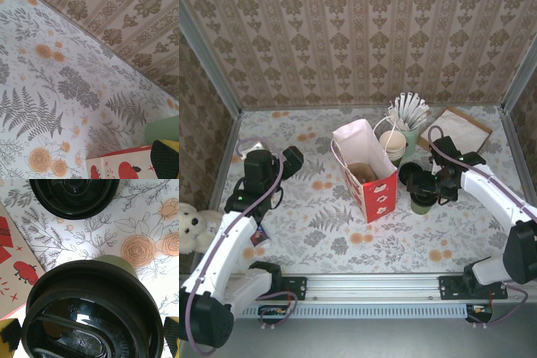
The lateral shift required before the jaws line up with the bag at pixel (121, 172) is 8.2 cm to the right.
